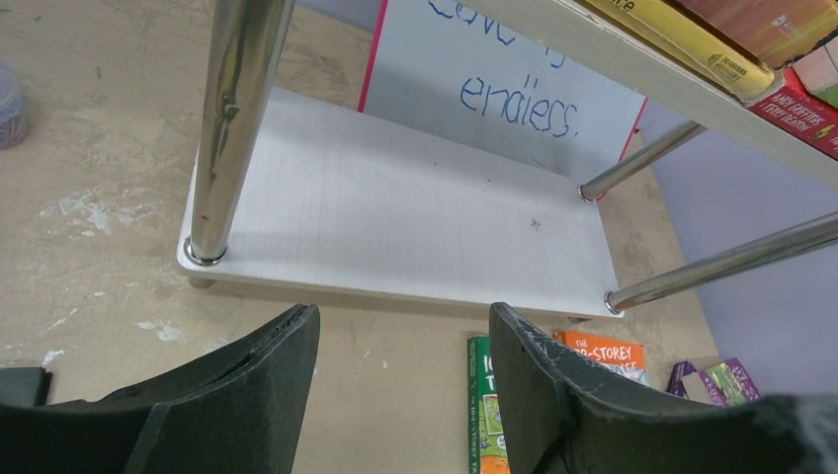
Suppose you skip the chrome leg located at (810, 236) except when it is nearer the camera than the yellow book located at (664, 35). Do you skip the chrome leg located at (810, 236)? yes
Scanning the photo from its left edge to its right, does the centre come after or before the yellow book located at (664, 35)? before
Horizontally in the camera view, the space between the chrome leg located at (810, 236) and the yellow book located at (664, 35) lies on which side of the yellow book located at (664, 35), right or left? right
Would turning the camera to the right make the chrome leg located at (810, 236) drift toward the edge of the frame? no
